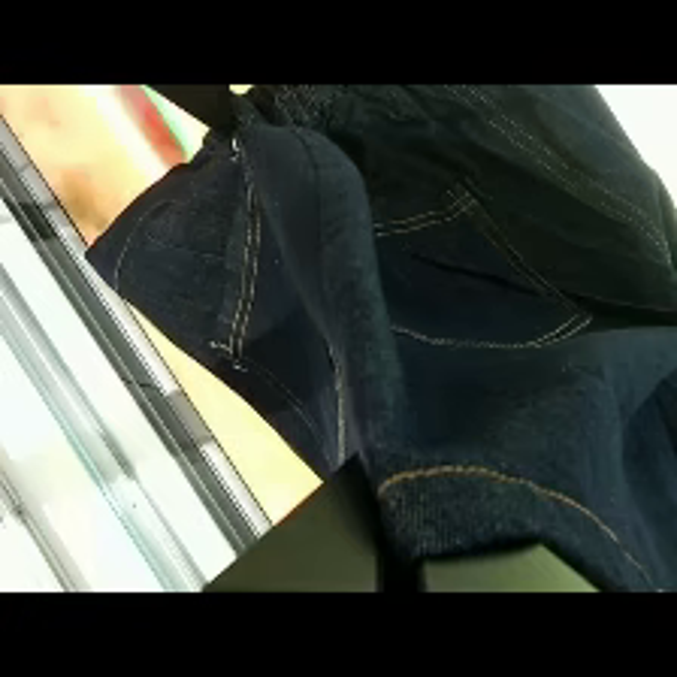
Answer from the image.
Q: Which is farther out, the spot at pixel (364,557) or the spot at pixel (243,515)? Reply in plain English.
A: Checking the spot at pixel (364,557) against the spot at pixel (243,515), the farther from the camera turns out to be the spot at pixel (243,515).
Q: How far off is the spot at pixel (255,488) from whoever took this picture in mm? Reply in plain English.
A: Along the camera's viewing axis, the spot at pixel (255,488) is 434 millimetres out.
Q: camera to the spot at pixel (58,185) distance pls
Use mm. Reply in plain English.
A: The camera is separated from the spot at pixel (58,185) by 446 millimetres.
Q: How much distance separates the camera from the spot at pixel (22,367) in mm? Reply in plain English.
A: Seen from the camera, the spot at pixel (22,367) lies at a depth of 447 millimetres.
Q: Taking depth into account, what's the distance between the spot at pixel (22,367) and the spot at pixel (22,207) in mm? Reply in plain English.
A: Measured point to point, the spot at pixel (22,367) and the spot at pixel (22,207) are 104 millimetres apart.
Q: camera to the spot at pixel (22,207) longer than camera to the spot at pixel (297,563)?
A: yes
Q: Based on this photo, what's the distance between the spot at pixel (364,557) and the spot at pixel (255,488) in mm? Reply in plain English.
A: From the spot at pixel (364,557) to the spot at pixel (255,488) it is 330 millimetres.
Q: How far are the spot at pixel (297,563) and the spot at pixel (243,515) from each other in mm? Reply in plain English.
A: Measured point to point, the spot at pixel (297,563) and the spot at pixel (243,515) are 340 millimetres apart.
